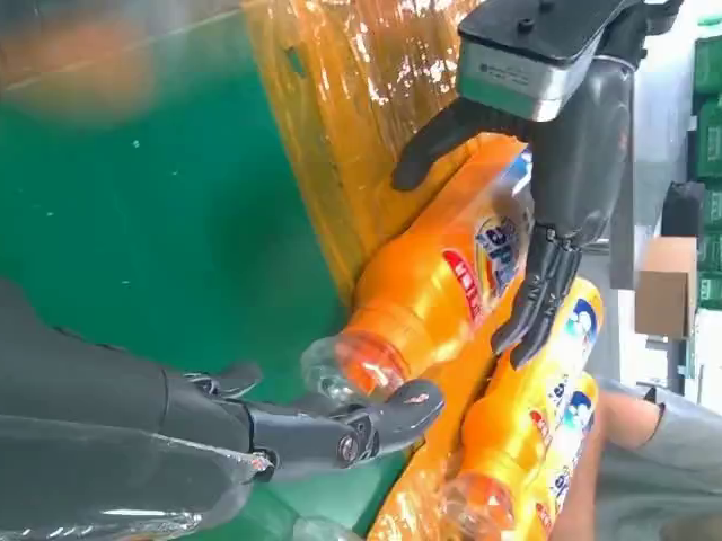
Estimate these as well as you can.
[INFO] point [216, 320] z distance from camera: 23 centimeters
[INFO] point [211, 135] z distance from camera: 22 centimeters
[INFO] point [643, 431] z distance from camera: 74 centimeters
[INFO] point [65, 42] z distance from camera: 17 centimeters
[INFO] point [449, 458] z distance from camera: 45 centimeters
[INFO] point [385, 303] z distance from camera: 28 centimeters
